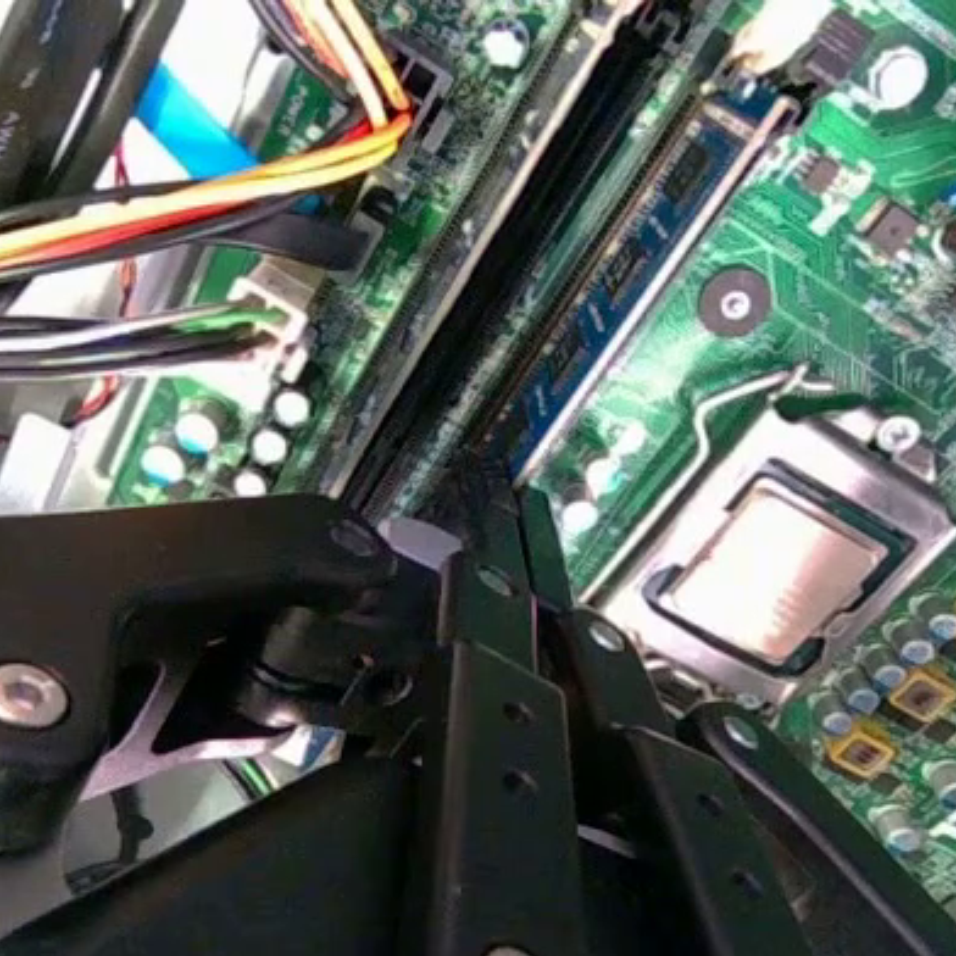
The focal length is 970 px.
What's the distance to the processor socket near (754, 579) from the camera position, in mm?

184 millimetres

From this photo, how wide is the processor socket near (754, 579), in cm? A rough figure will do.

6 centimetres

